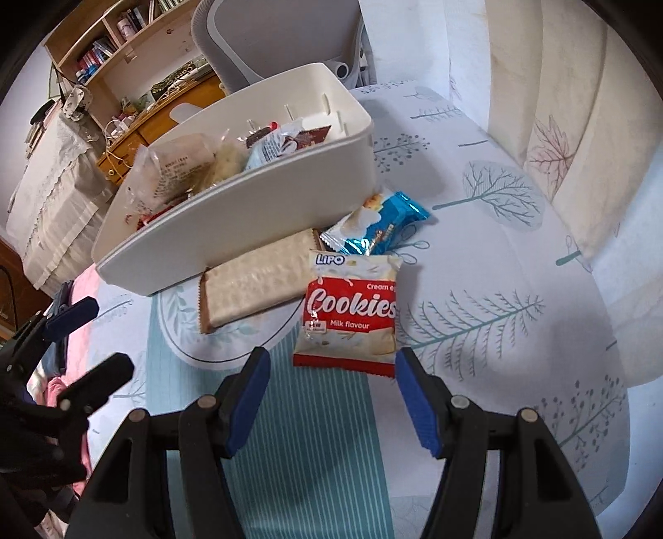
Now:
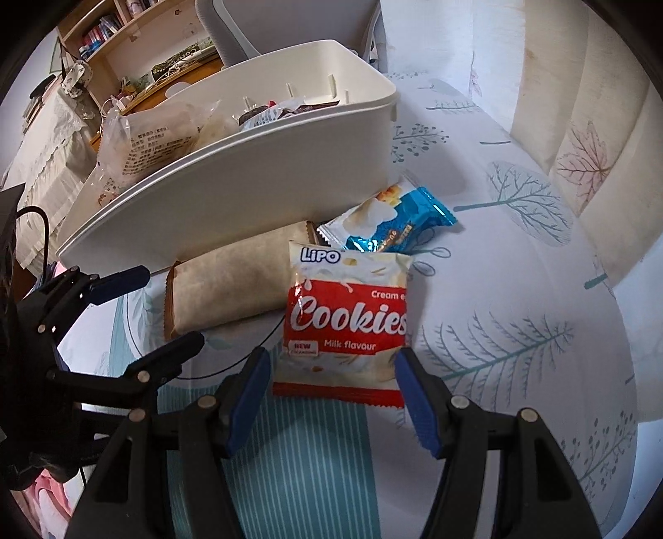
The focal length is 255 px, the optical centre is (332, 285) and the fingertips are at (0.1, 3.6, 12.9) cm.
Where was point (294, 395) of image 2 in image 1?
[310, 365]
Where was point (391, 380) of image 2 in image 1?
[384, 355]
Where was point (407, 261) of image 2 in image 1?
[397, 261]
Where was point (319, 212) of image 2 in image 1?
[321, 220]
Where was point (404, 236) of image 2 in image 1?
[388, 233]
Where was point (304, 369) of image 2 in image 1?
[316, 343]
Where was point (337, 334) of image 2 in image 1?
[340, 316]
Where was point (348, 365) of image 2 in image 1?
[348, 340]
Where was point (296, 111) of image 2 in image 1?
[297, 139]
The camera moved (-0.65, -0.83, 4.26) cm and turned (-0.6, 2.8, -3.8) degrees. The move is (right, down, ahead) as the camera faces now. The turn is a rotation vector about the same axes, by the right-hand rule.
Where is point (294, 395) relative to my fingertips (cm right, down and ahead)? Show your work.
Match in image 1: (310, 365)
Lens distortion: too large to triangulate
Depth ≈ 12.2 cm
Right of the camera ≈ -2.0 cm
Down from the camera ≈ 5.7 cm
Offset = (right, down, depth) - fingertips = (-2.0, 5.7, 12.2) - (0.1, 3.6, 12.9) = (-2.1, 2.1, -0.7) cm
Would the fingertips close on that exact spot? maybe
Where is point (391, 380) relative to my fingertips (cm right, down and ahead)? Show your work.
Match in image 1: (384, 355)
Lens distortion: too large to triangulate
Depth ≈ 11.9 cm
Right of the camera ≈ 3.0 cm
Down from the camera ≈ 4.7 cm
Offset = (right, down, depth) - fingertips = (3.0, 4.7, 11.9) - (0.1, 3.6, 12.9) = (2.9, 1.1, -1.0) cm
Would the fingertips close on that exact spot? maybe
